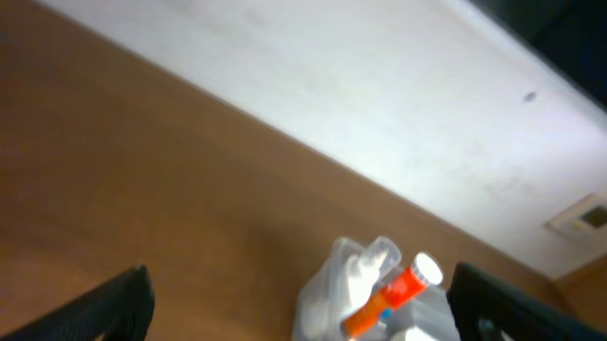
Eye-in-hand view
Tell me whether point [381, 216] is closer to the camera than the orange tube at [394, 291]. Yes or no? No
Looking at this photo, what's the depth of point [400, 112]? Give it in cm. 64.1 centimeters.
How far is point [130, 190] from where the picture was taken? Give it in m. About 0.361 meters.
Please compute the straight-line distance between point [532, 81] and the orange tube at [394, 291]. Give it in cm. Best guess: 53.2 centimeters.
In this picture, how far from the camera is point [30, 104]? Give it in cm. About 37.0 centimeters from the camera.
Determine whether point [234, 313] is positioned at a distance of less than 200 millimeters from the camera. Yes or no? No
